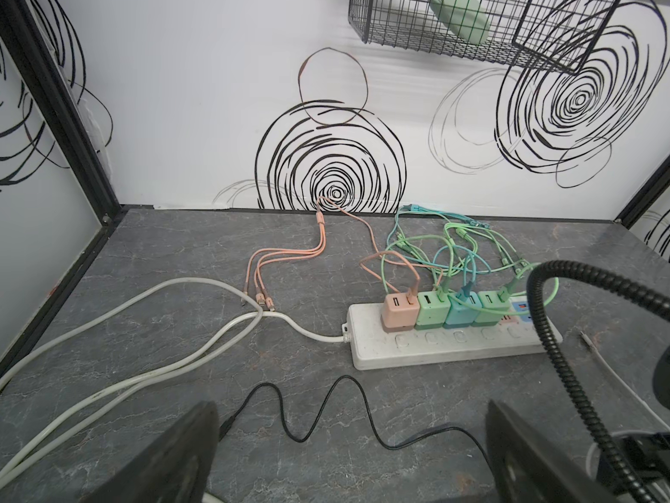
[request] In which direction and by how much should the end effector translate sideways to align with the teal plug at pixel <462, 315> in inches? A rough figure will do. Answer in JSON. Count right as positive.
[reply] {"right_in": 6}
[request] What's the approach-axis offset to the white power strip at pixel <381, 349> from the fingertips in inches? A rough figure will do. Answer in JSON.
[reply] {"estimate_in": 8}
